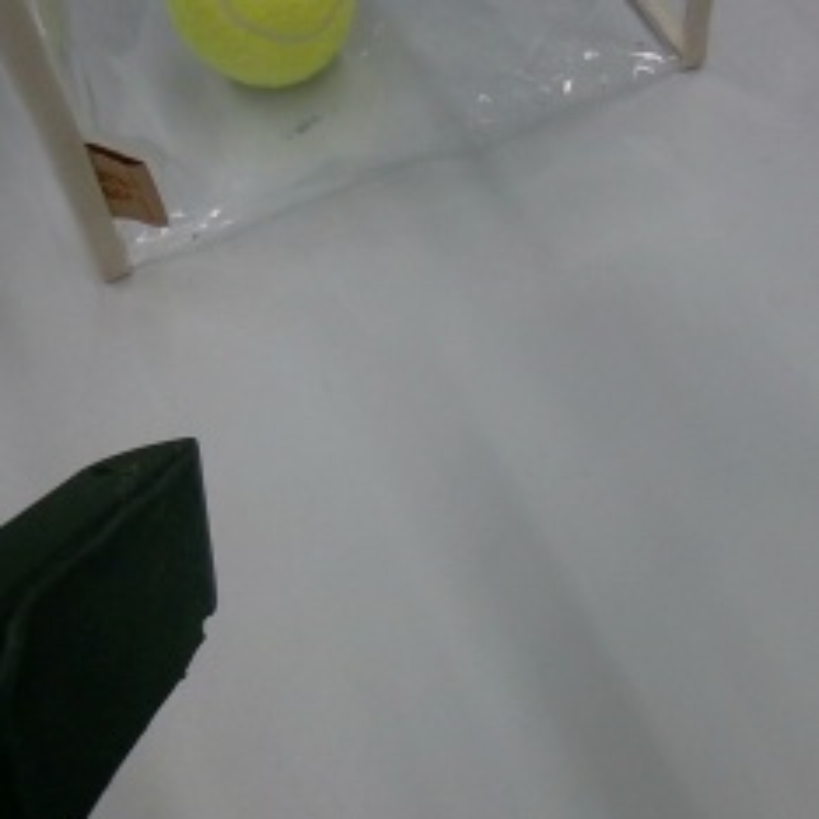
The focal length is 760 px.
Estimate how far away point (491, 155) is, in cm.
29.4
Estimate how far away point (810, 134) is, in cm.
30.2
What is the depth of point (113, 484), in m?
0.077
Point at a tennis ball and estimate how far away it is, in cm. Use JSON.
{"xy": [271, 43], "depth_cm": 26.4}
